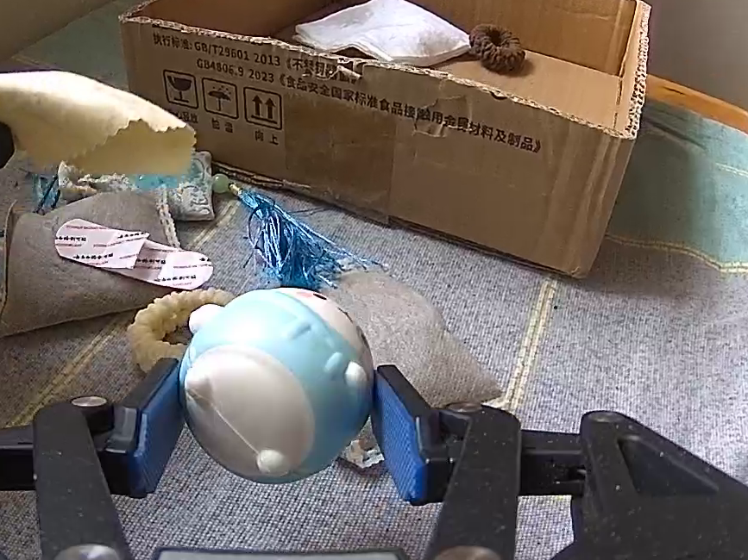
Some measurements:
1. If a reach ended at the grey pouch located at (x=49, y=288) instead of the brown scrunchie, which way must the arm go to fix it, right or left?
right
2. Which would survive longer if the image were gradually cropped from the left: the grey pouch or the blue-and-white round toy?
the blue-and-white round toy
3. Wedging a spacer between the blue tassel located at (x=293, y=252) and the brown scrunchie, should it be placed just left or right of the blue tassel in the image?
right
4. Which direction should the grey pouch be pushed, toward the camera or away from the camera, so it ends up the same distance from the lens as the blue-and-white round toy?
toward the camera
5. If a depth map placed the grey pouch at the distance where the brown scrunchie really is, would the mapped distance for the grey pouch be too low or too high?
too high
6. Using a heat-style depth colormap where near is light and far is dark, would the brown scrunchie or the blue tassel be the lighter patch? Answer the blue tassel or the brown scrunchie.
the blue tassel
